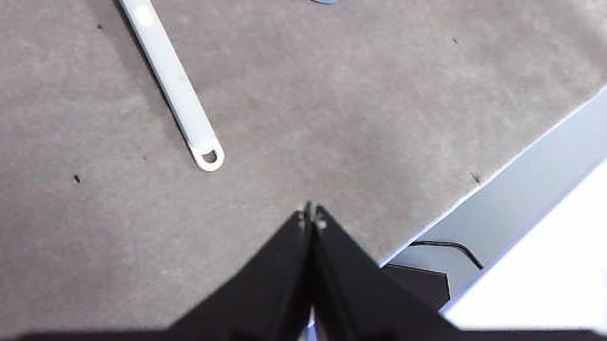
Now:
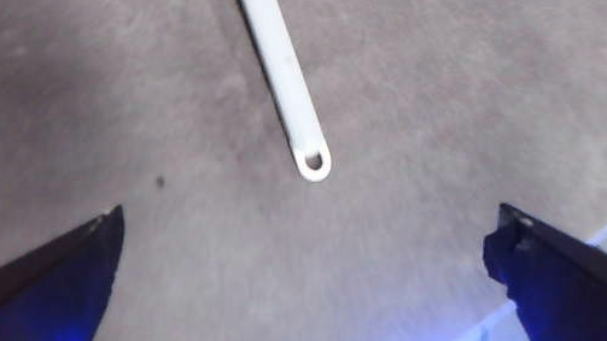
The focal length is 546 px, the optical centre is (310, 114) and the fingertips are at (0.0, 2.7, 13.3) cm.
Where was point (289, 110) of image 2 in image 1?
[185, 118]
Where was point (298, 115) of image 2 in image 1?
[193, 122]
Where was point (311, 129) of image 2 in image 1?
[206, 132]
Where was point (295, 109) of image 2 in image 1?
[190, 117]
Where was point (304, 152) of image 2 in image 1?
[200, 150]
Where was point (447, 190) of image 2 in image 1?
[324, 176]
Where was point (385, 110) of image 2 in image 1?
[268, 117]
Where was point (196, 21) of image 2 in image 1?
[101, 57]
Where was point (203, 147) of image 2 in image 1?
[112, 151]
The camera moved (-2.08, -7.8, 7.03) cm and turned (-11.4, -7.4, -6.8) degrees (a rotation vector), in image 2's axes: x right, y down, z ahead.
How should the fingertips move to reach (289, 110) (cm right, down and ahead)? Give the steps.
In image 1: (185, 118)
Lens distortion: small
With the camera's turn undone = (185, 118) rotated by (11.4, 7.4, 6.8) degrees = (263, -2)
Parallax in y = -2 - 110 = -112 px
Pixels from centre = -2 - 114 = -116 px
Depth = (focal length · move down - pixels from centre · move ahead) / parallax = (546 · (-7.8) - (-116) · 7.03) / (-112) = (-4258.8 - (-815.48)) / (-112) = -3443.32 / (-112) = 30.7 cm
Right of the camera = (x - centre x) · depth / focal length = (289 - 310) · 30.7 / 546 = -1.2 cm
Down from the camera = (y - centre y) · depth / focal length = (110 - 114) · 30.7 / 546 = -0.2 cm
From the fingertips = (right, down, depth) - fingertips = (-1.2, -0.2, 30.7) - (0.0, 2.7, 13.3) = (-1.2, -2.9, 17.4) cm
Would the fingertips close on that exact spot? no
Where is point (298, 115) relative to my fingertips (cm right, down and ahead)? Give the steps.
In image 1: (193, 122)
Lens distortion: small
With the camera's turn undone = (193, 122) rotated by (11.4, 7.4, 6.8) degrees = (270, 3)
Parallax in y = 3 - 115 = -112 px
Pixels from centre = 3 - 114 = -111 px
Depth = (focal length · move down - pixels from centre · move ahead) / parallax = (546 · (-7.8) - (-111) · 7.03) / (-112) = (-4258.8 - (-780.33)) / (-112) = -3478.47 / (-112) = 31.1 cm
Right of the camera = (x - centre x) · depth / focal length = (298 - 310) · 31.1 / 546 = -0.7 cm
Down from the camera = (y - centre y) · depth / focal length = (115 - 114) · 31.1 / 546 = 0.1 cm
From the fingertips = (right, down, depth) - fingertips = (-0.7, 0.1, 31.1) - (0.0, 2.7, 13.3) = (-0.7, -2.6, 17.8) cm
Would the fingertips close on that exact spot? no
